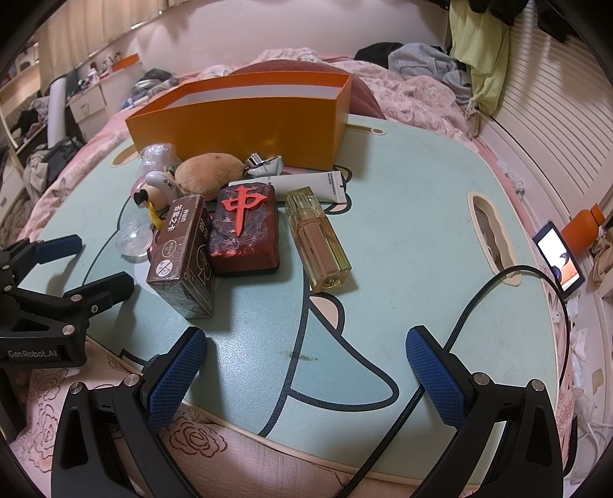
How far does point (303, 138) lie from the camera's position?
17.8 centimetres

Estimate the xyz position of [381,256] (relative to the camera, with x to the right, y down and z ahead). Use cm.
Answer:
(4.7, -0.2, 14.3)

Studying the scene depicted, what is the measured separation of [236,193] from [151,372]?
11.1 cm

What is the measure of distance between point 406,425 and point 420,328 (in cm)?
4.9

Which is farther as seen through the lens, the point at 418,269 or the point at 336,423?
the point at 418,269

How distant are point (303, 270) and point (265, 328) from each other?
41 millimetres

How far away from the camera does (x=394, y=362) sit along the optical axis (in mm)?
105

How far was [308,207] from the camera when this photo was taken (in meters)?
0.144

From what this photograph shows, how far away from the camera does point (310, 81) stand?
22.8 centimetres

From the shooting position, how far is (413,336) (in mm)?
101

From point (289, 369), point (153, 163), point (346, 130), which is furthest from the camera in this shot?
point (346, 130)

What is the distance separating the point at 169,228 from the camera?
0.342ft

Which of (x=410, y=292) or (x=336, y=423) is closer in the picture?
(x=336, y=423)

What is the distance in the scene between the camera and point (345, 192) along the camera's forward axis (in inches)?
7.04

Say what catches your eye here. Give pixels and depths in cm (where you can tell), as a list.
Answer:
- brown card box [184, 257]: 9.4 cm
- yellowish perfume bottle [318, 241]: 12.9 cm
- red mahjong-tile block [245, 226]: 12.2 cm
- black cable [472, 306]

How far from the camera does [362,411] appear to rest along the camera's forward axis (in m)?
0.092

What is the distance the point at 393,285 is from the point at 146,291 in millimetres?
156

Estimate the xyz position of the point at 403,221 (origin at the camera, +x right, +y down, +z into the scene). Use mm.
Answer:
(71, -29, 162)
